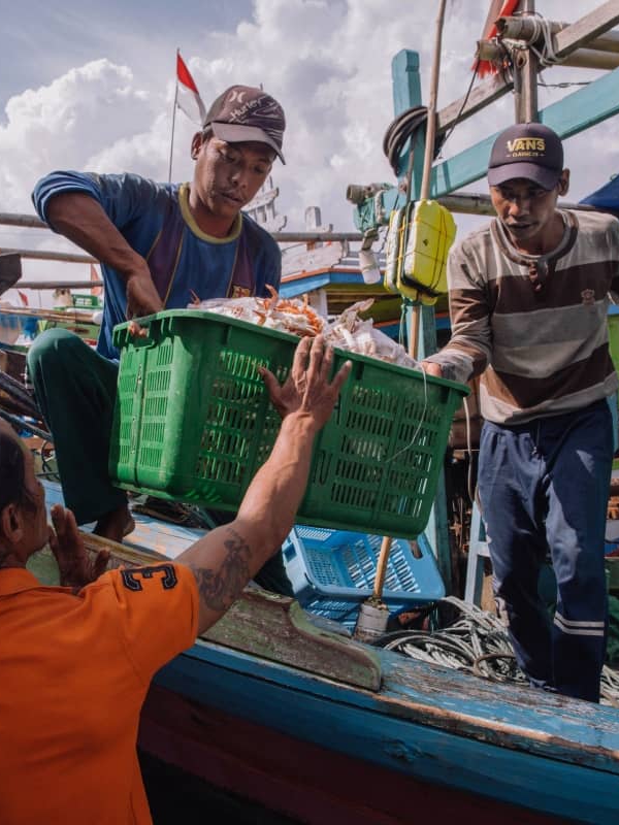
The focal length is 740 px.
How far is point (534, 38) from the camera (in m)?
3.605
